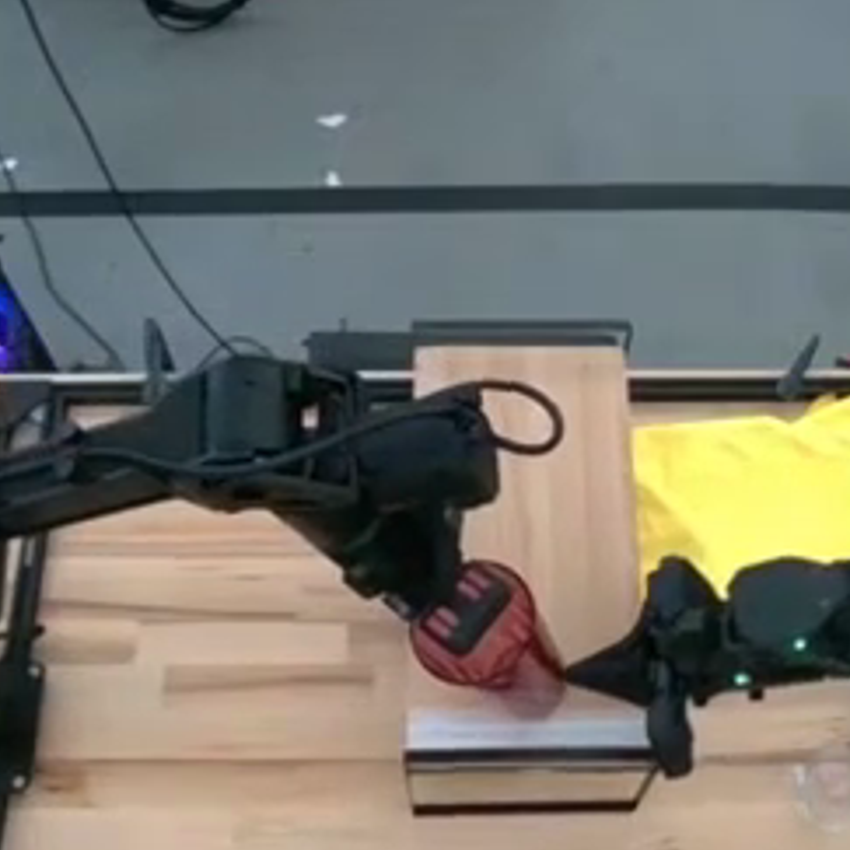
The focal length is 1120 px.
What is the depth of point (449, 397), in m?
0.60
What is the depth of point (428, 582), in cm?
70.0
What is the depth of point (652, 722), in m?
0.76
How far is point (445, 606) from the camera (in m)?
0.68
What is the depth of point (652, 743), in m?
0.77
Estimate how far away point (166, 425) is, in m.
0.59
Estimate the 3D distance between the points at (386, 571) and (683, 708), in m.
0.24
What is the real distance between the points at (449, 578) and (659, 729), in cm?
19.0
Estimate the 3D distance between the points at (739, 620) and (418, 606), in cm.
25.6
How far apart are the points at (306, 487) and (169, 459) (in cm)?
7.2
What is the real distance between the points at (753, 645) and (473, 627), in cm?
23.3
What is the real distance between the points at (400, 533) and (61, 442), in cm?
20.3
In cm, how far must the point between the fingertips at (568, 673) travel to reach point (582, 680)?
1.4
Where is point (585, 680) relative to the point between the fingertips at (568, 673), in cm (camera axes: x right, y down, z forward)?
1.2, 0.4, -1.1
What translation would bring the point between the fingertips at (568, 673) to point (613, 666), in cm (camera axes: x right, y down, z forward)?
3.1, -0.9, -3.2
